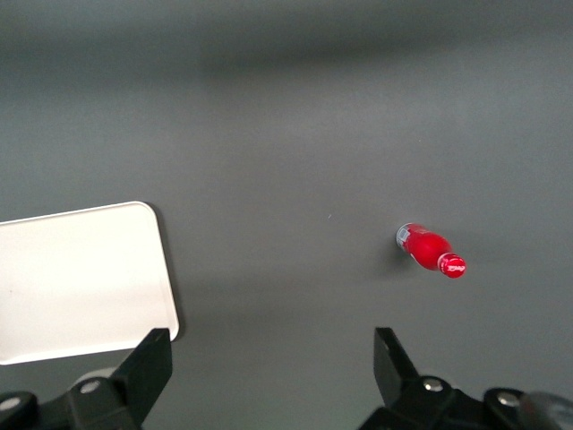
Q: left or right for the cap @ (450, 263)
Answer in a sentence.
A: Measured against the claw, the cap @ (450, 263) lies right.
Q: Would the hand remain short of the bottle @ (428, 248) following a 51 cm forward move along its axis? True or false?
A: False
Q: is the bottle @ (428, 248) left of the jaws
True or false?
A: False
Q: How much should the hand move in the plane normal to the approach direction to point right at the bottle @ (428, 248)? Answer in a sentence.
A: The alignment correction needed for the bottle @ (428, 248) in the gripper's own frame is 195 mm to the right and 31 mm down.
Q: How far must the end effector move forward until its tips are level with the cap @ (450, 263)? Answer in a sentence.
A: Only counting the approach direction, the cap @ (450, 263) is forward of the fingertip plane by 261 mm.
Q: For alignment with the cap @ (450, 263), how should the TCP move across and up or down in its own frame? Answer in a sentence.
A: In the tool frame, pointing the fingers straight at the cap @ (450, 263) calls for a shift of 203 mm to the right and 39 mm down.
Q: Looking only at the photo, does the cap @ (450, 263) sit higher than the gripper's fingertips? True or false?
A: True.
